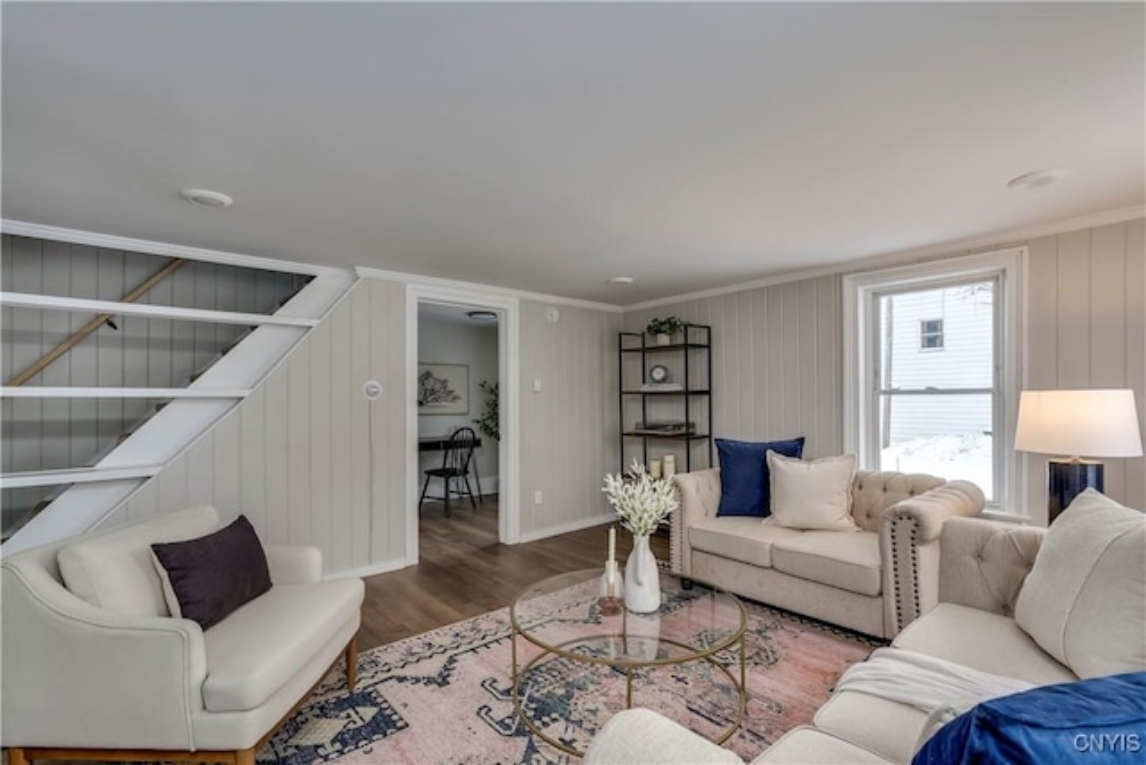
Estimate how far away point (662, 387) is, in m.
4.941
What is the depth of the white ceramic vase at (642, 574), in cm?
227.9
